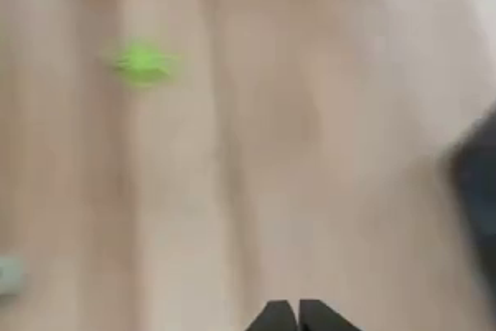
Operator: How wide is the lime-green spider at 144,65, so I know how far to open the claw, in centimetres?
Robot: In reality, the lime-green spider at 144,65 is 2.4 cm wide.
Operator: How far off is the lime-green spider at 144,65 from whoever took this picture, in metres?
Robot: The lime-green spider at 144,65 lies at roughly 0.241 m from the camera.
